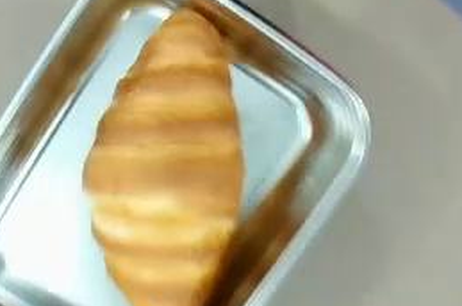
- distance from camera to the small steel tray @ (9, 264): 302mm
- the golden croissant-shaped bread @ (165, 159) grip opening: 64mm
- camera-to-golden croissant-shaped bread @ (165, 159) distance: 255mm
